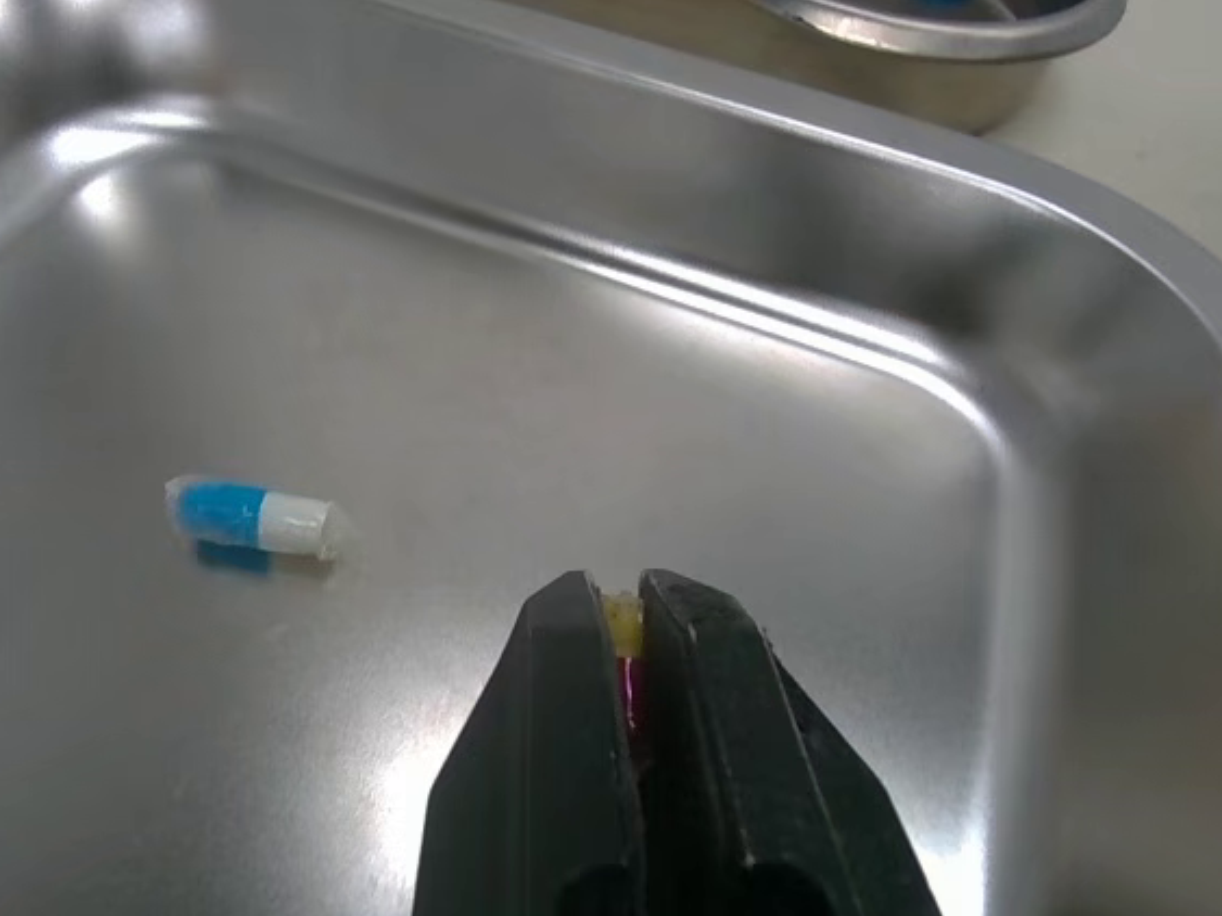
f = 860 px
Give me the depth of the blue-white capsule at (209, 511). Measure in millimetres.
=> 106 mm
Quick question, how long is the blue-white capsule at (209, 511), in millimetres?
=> 23 mm
